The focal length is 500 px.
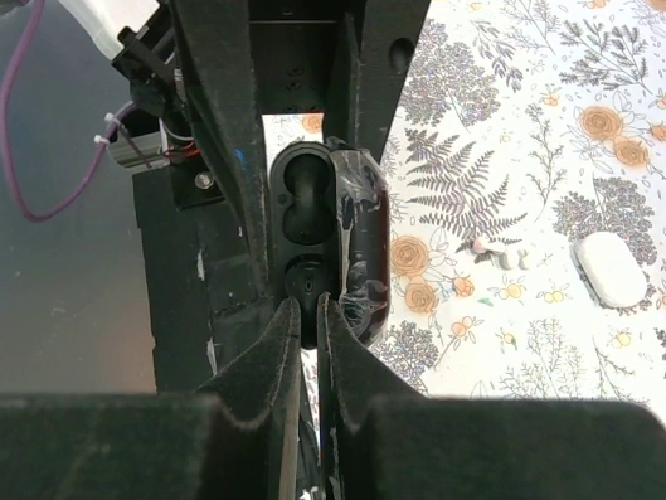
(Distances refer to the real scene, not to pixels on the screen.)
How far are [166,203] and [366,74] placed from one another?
1.301ft

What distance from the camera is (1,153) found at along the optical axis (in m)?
0.54

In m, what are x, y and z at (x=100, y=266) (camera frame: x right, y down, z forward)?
(-0.232, 0.016, 0.482)

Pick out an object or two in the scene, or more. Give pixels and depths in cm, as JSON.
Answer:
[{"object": "glossy charging case", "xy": [327, 234], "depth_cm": 15.5}]

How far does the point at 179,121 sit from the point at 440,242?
279mm

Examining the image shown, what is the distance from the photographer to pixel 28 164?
1.742 feet

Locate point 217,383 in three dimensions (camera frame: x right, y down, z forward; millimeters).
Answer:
(-20, 23, 83)

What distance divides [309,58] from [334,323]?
0.334 ft

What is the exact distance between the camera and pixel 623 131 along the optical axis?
1.600 feet

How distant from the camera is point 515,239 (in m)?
0.46

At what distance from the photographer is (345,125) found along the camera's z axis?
0.16 meters

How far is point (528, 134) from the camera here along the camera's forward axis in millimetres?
495

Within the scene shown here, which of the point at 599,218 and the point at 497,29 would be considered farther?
the point at 497,29

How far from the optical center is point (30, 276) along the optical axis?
0.48m

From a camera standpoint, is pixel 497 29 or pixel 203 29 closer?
pixel 203 29

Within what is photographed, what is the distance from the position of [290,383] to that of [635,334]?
0.43m

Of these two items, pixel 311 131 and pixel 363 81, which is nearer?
pixel 363 81

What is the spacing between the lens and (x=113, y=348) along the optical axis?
1.482 feet
